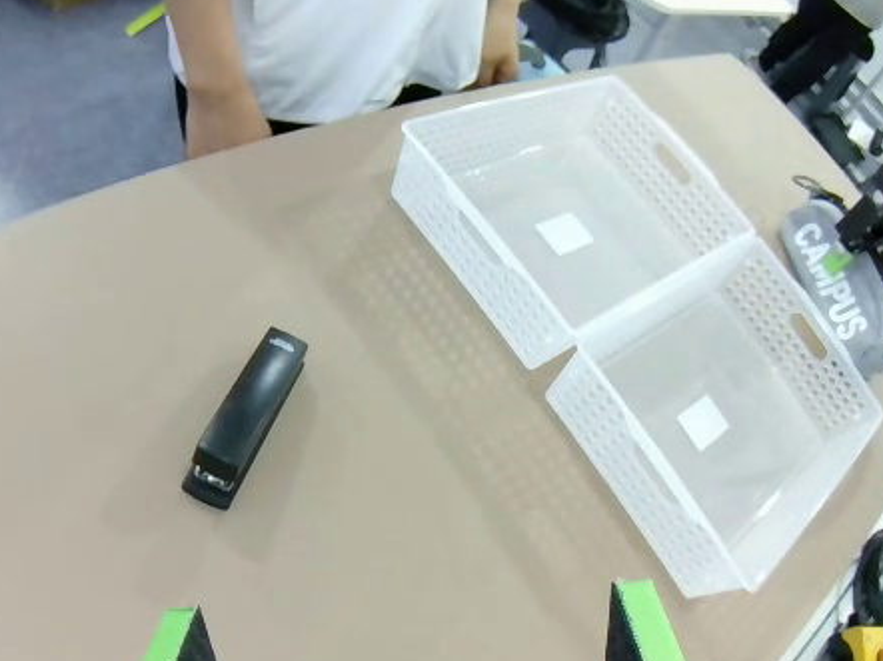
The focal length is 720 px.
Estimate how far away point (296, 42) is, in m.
0.667
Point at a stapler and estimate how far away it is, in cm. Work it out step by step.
Pixel: (248, 418)
Opposite edges: (199, 501), (288, 333)
Span in pixels = √((288 − 199)² + (501 − 333)²) = 190 px
Real span ≈ 12.0 cm
Distance = focal length × real span / span in pixels = 720 × 12.0 / 190 = 45.5 cm
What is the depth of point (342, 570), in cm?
44.7
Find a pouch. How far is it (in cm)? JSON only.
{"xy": [838, 292], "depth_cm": 66.3}
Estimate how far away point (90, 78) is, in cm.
181.2
